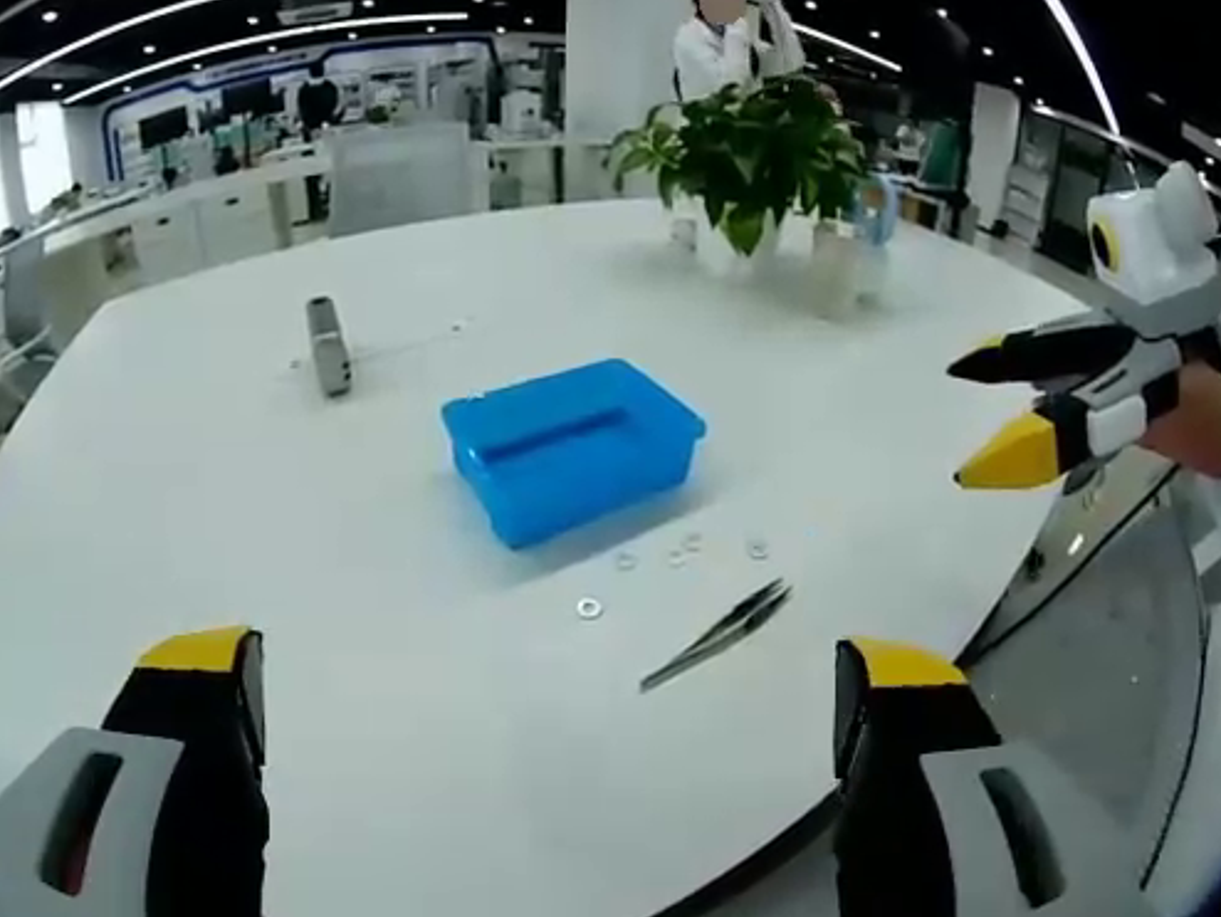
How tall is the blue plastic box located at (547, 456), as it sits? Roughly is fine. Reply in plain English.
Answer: It stands 5 cm high.
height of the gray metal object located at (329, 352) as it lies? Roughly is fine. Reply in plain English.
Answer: I'd say 7 cm.
